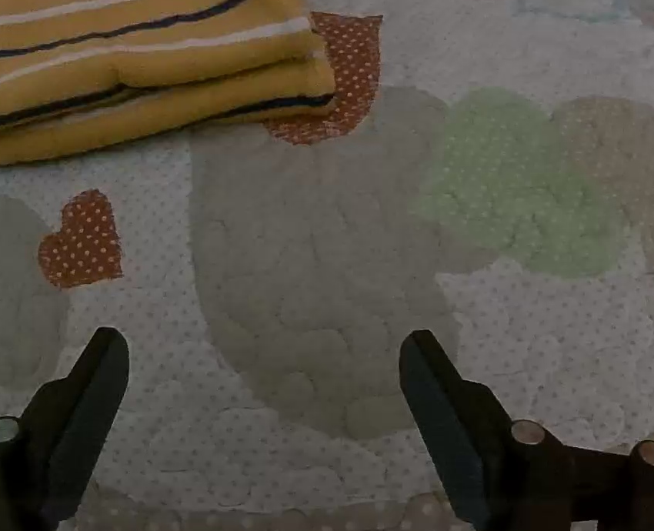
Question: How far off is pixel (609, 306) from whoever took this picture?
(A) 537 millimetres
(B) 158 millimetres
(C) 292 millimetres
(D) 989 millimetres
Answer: (B) 158 millimetres

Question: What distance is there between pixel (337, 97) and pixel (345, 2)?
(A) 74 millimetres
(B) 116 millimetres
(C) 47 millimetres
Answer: (A) 74 millimetres

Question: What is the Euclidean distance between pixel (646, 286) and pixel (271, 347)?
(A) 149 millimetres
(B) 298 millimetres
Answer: (A) 149 millimetres

